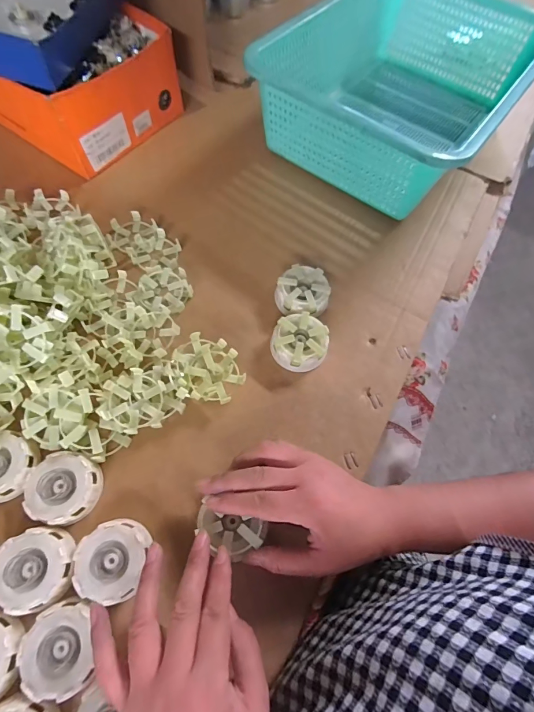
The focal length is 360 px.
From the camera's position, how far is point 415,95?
22.81 inches

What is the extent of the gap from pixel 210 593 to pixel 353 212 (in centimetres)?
45.2

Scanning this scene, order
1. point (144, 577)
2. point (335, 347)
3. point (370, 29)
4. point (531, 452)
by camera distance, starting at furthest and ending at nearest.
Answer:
point (531, 452), point (370, 29), point (335, 347), point (144, 577)

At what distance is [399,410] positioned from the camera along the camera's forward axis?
0.389 meters

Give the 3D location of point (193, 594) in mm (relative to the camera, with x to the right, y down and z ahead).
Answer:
(-52, 168, 256)

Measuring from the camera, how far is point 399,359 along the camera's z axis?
0.408m

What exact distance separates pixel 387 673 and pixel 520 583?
0.304ft

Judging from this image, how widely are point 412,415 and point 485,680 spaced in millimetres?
244

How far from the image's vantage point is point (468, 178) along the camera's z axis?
51.6cm

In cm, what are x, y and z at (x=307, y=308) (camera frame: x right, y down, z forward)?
(4.5, -5.3, 40.1)

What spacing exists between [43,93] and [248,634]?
562 mm

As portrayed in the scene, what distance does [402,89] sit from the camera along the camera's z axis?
58.7 cm

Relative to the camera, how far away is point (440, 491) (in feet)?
1.036

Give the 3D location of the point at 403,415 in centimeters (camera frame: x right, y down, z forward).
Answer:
(14.6, 6.3, 38.8)

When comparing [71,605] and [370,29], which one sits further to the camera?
[370,29]

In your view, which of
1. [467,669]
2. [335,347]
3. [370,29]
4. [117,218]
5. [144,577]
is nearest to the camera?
[467,669]

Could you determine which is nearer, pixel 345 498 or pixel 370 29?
pixel 345 498

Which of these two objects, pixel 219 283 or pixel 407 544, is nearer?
pixel 407 544

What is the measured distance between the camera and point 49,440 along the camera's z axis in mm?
333

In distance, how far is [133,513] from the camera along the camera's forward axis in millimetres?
328

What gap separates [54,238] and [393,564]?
0.478 meters

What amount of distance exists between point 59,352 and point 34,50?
0.313 metres

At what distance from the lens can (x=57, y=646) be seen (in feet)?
0.913
